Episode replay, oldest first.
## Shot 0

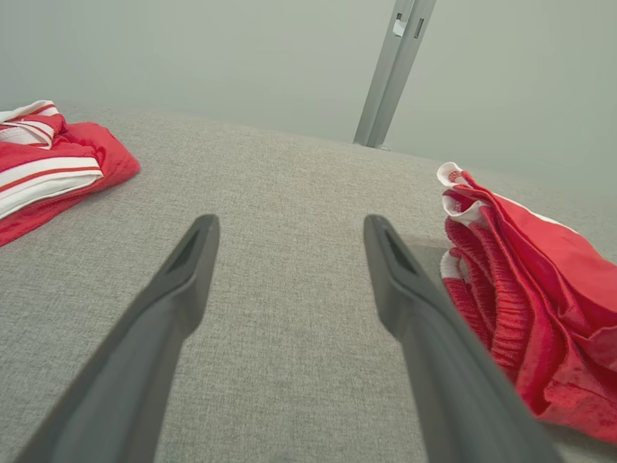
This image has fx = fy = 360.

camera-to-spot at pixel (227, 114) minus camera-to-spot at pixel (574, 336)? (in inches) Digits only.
21.6
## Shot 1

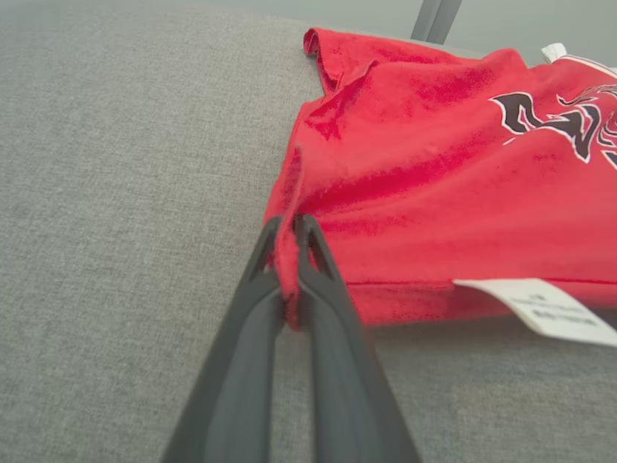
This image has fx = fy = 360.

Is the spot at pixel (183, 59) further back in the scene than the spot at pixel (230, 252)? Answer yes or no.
yes
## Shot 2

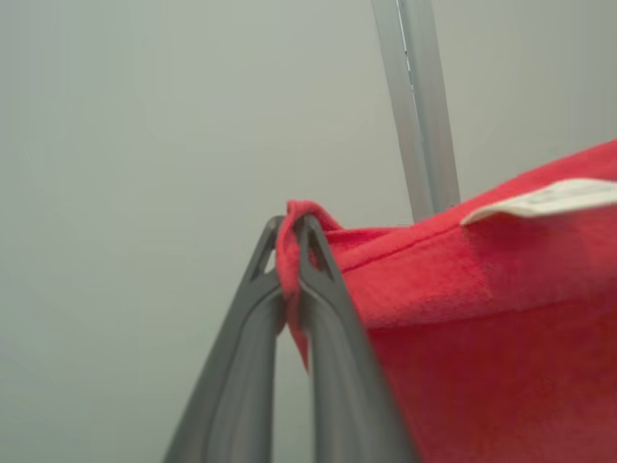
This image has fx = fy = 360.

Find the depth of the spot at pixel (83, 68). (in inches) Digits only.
15.9
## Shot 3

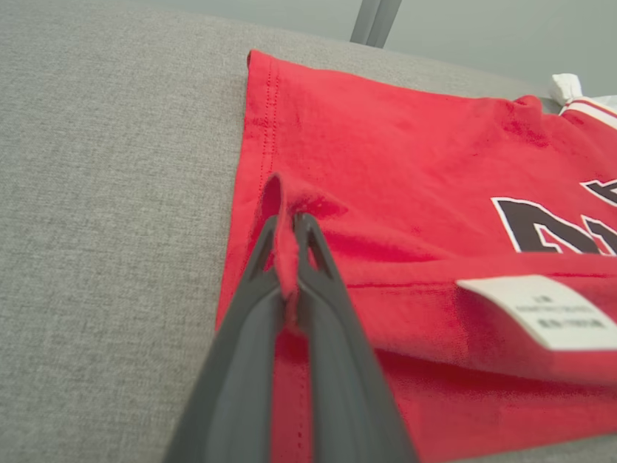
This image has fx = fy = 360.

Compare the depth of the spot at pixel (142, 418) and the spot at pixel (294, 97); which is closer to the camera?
spot at pixel (142, 418)
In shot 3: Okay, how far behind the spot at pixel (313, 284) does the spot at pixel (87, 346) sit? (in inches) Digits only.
1.5
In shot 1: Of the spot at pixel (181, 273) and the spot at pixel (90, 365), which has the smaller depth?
spot at pixel (90, 365)
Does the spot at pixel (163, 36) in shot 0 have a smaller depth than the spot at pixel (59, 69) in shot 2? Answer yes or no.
no
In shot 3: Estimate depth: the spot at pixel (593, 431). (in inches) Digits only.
5.7
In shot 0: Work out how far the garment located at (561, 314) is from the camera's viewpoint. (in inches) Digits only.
7.2
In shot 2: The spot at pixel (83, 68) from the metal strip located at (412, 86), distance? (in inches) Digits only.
16.4
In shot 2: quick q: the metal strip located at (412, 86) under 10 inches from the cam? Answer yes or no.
no
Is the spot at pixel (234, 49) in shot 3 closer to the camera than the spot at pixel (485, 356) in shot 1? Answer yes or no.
no
